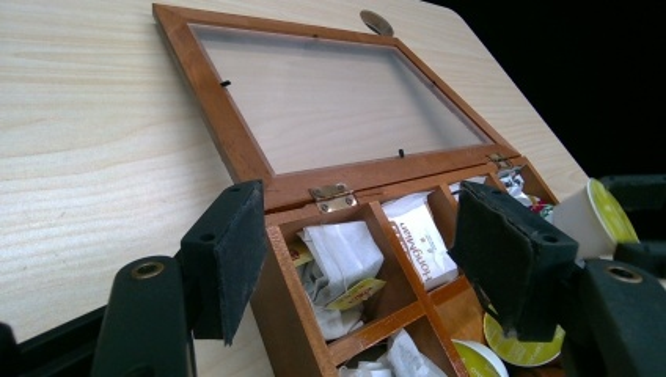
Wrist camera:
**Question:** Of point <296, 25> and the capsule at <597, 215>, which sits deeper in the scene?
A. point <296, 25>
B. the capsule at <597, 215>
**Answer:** A.

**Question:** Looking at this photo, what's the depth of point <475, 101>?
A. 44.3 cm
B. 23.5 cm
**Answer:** A.

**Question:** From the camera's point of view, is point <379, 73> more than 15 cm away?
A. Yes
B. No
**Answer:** A.

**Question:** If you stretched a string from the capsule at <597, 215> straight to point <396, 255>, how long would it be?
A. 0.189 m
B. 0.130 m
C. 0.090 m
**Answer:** B.

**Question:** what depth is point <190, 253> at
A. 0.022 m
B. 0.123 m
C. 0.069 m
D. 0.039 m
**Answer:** C.

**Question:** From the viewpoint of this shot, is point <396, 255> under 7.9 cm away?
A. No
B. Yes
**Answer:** A.

